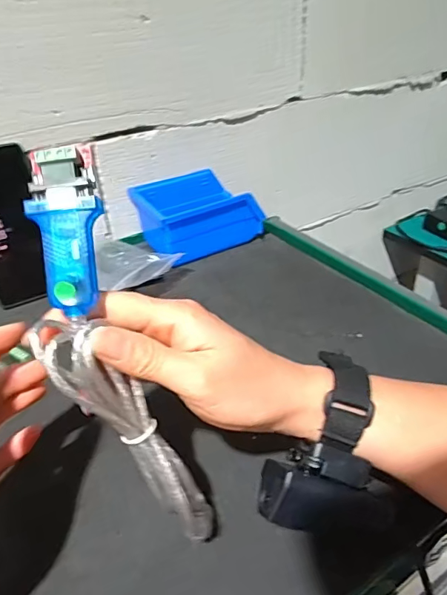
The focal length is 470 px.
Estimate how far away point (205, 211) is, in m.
0.553
